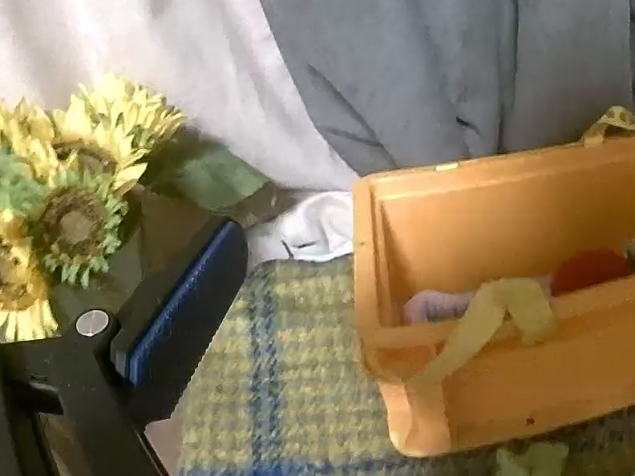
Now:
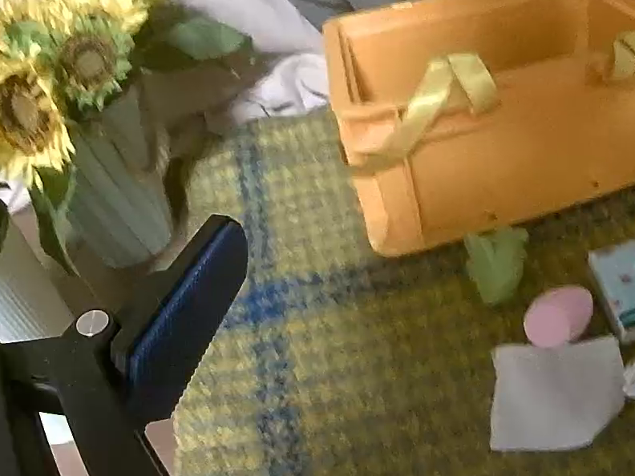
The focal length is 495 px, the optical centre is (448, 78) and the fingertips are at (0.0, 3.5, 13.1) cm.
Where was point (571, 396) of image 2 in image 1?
out of view
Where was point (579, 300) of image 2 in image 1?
out of view
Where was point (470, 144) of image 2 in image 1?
[514, 356]
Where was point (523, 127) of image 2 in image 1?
[579, 344]
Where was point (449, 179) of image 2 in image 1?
[486, 384]
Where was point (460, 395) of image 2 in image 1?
out of view
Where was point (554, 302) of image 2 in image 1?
out of view
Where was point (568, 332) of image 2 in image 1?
out of view
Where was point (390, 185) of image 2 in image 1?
[418, 388]
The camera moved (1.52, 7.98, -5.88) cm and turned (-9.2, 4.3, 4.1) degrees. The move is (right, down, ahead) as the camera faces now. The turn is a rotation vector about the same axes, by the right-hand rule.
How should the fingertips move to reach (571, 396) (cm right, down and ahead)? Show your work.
Same point in image 1: out of view, so can't triangulate
Depth by eye ≈ 24.0 cm
Right of the camera ≈ 7.2 cm
Down from the camera ≈ 18.7 cm
Offset = (right, down, depth) - fingertips = (7.2, 18.7, 24.0) - (0.0, 3.5, 13.1) = (7.2, 15.2, 10.9) cm
Between the fingers? no
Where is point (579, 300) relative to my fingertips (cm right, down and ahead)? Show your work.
Same point in image 1: out of view, so can't triangulate
Depth by eye ≈ 28.8 cm
Right of the camera ≈ 8.4 cm
Down from the camera ≈ 14.3 cm
Offset = (right, down, depth) - fingertips = (8.4, 14.3, 28.8) - (0.0, 3.5, 13.1) = (8.4, 10.8, 15.7) cm
Between the fingers? no
